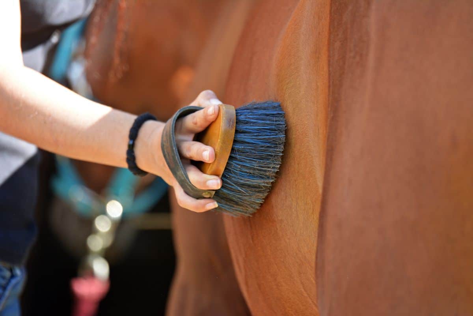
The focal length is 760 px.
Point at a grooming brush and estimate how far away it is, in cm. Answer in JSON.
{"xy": [235, 155], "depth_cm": 71.0}
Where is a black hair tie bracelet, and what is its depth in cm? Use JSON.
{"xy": [132, 143], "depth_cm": 76.4}
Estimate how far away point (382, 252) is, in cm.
56.8
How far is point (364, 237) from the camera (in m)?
0.577
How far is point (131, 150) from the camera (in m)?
0.766
